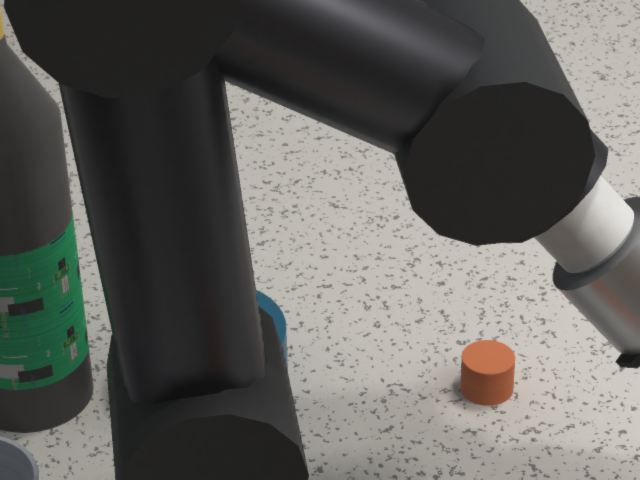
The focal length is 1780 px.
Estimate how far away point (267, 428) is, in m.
0.997
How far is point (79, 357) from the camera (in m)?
1.251
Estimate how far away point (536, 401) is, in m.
1.275
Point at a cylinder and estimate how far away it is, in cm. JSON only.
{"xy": [487, 372], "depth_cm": 125.6}
